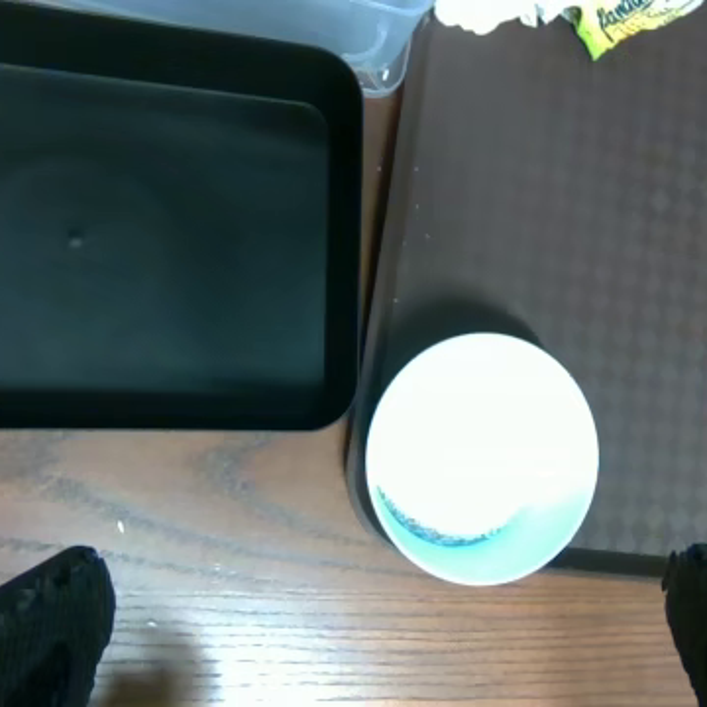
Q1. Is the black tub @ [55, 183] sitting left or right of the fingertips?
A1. left

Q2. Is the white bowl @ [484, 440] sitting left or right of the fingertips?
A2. right

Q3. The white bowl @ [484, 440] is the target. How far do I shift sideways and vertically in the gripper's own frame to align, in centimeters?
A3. right: 5.3 centimeters, then down: 12.0 centimeters

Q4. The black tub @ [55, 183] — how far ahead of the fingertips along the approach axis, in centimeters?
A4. 24.2 centimeters

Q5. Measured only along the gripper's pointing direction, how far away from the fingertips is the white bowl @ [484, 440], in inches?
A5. 8.5 inches

